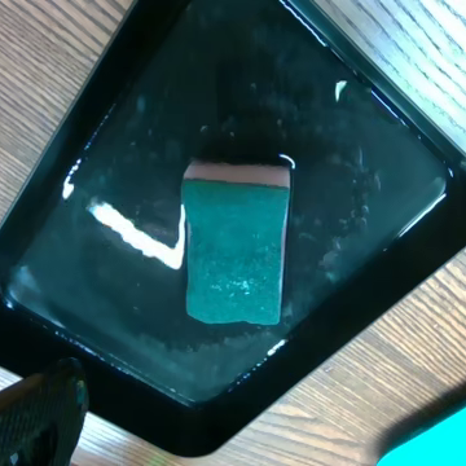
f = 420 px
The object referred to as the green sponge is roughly 9.1 centimeters long.
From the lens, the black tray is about 21.3 centimeters away.
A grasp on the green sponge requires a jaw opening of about 5.0 centimeters.
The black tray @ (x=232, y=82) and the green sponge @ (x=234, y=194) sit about 5.8 centimeters from each other.
